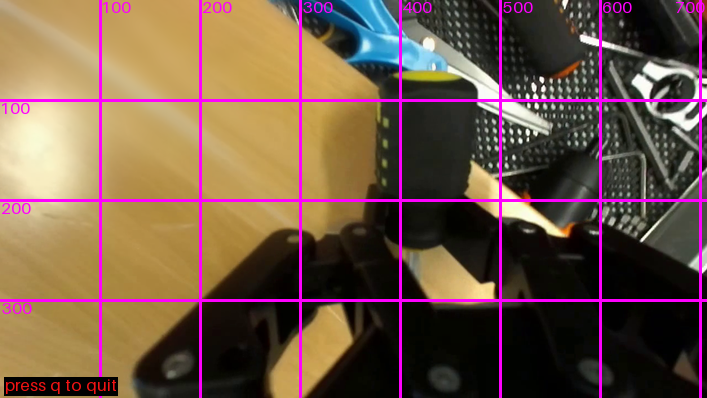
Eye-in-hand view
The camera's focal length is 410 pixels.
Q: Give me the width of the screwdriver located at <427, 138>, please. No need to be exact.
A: 32 millimeters
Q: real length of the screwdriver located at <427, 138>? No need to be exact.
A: 63 millimeters
